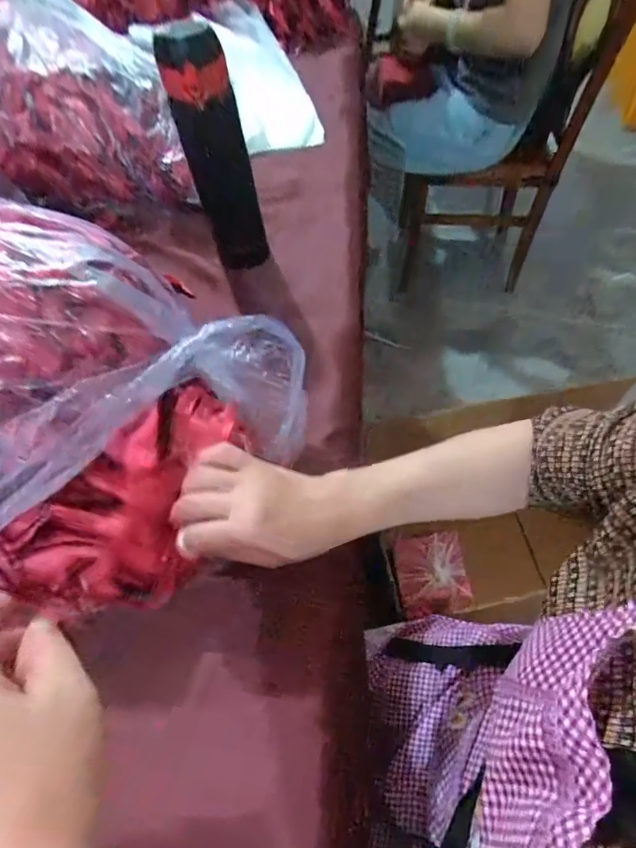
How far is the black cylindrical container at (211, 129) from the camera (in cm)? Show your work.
Edge pixels: (179, 21), (250, 268)
Actual size ≈ 27.9 cm
Size in the image = √((250 − 179)² + (268 − 21)²) = 257 px
Focal length ≈ 460 px
Depth = focal length × actual size / size in the image = 460 × 27.9 / 257 = 49.9 cm
